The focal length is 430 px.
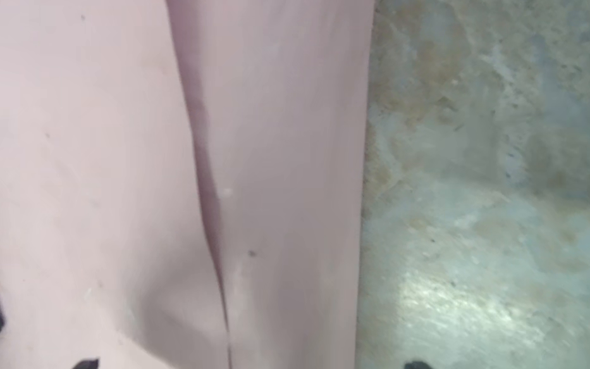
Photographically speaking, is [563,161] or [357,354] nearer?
[563,161]

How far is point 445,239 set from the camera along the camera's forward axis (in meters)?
0.144

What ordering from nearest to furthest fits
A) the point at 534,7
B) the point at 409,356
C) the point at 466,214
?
the point at 534,7 < the point at 466,214 < the point at 409,356

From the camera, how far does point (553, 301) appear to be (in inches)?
5.39

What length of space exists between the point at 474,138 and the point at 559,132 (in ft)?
0.067

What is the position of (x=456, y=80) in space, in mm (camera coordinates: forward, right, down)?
(127, 46, -29)

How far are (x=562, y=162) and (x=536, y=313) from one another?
0.045m

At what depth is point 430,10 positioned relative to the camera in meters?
0.123

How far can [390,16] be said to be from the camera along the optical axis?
0.420ft

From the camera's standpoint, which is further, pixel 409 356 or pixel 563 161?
pixel 409 356

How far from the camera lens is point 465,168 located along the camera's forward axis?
0.440 ft

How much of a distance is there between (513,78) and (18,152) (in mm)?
132

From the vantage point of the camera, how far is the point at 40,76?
89 mm

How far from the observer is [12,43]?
0.288 ft

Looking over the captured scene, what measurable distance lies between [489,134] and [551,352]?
0.065 metres

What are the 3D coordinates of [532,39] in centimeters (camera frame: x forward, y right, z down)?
(11.7, 6.2, -3.6)

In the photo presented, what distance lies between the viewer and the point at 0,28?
8.7cm
